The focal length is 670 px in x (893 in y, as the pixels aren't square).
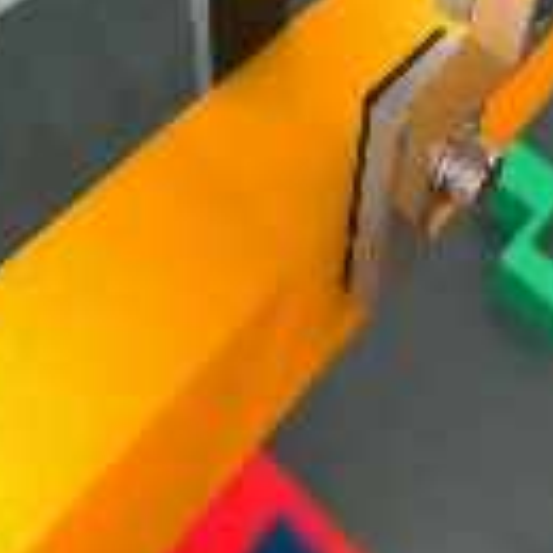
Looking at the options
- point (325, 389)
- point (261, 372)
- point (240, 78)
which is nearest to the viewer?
point (261, 372)

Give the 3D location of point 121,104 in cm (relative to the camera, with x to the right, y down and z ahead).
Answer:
(-10.9, -9.0, 47.0)

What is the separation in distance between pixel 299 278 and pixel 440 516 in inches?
13.21

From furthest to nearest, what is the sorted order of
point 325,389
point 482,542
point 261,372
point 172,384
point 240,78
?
point 325,389
point 482,542
point 240,78
point 261,372
point 172,384

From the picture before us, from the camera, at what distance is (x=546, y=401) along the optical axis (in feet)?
1.573

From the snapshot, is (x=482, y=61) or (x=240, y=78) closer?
(x=482, y=61)

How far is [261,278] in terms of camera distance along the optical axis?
0.436ft

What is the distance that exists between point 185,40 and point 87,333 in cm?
40.3

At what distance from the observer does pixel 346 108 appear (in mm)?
159

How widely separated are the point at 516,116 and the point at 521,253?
0.326m

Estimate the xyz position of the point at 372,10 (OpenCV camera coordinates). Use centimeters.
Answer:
(2.5, -5.2, 17.8)

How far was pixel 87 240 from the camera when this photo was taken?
0.440 ft

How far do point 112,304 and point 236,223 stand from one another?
0.029 m

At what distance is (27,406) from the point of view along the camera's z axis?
0.377 feet

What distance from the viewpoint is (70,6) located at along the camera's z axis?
450 millimetres

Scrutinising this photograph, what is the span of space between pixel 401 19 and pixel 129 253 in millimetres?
89

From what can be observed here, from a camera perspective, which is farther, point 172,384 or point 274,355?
point 274,355

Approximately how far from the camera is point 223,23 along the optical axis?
15.4 centimetres

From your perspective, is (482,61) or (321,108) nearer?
(482,61)

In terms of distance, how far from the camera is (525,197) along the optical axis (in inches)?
21.27

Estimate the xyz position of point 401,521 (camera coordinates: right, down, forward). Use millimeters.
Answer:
(82, 121, 433)

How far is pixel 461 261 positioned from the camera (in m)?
0.545

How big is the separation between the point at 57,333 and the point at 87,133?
35.3 cm
